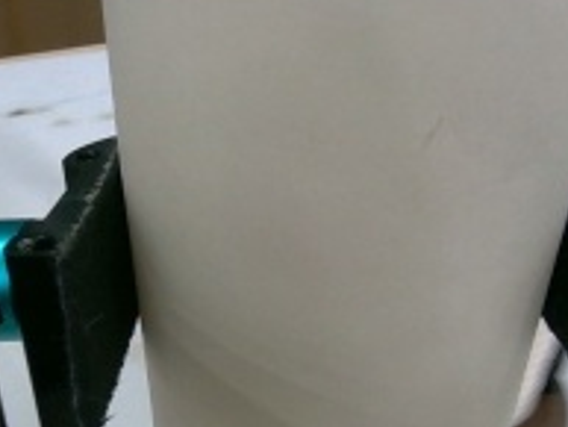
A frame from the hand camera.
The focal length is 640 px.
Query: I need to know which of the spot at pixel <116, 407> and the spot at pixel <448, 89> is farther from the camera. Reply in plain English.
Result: The spot at pixel <116, 407>, by depth.
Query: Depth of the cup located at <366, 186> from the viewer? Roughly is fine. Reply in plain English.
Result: Looks like 65 millimeters.
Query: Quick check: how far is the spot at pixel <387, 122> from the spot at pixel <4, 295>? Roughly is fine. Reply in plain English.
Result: About 47 millimeters, straight-line.
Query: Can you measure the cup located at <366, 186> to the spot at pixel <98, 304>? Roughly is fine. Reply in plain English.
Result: About 38 millimeters.
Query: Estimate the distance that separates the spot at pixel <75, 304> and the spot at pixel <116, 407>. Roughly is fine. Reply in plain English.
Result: I get 190 millimeters.
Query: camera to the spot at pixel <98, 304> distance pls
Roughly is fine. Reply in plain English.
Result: Roughly 80 millimeters from the viewpoint.
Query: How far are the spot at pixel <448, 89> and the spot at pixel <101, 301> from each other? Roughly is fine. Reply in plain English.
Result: Around 49 millimeters, point to point.
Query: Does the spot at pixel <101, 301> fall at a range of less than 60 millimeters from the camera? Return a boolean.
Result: False
